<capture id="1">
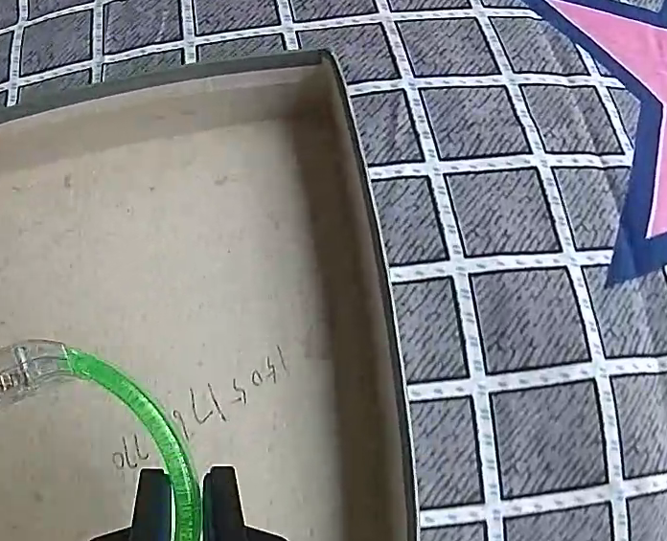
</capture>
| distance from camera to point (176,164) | 21.2 cm |
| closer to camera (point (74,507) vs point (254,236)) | Point (74,507) |
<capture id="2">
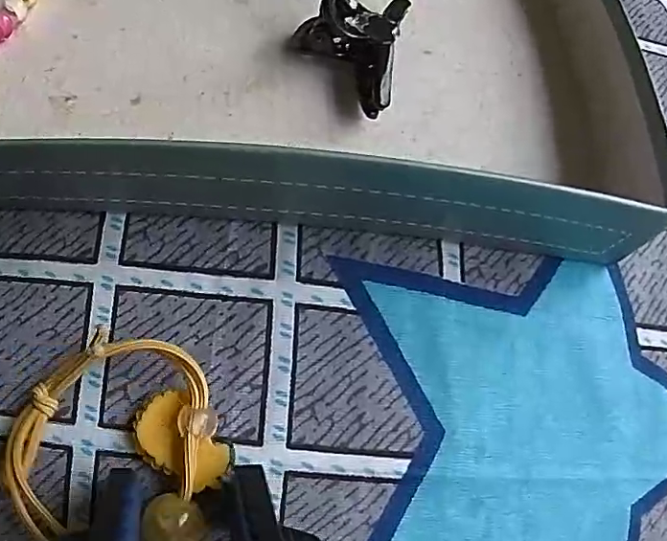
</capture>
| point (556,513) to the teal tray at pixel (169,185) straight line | 12.3 cm |
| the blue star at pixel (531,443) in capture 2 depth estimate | 13.9 cm |
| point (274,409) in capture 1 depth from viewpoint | 17.6 cm |
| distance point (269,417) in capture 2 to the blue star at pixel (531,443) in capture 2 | 6.7 cm |
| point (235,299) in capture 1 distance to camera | 19.0 cm |
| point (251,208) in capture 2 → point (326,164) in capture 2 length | 2.7 cm |
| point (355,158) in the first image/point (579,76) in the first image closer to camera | Point (355,158) in the first image |
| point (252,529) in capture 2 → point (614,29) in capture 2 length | 17.0 cm |
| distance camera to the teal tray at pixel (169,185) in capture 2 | 12.3 cm |
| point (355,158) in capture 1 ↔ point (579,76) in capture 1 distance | 12.4 cm |
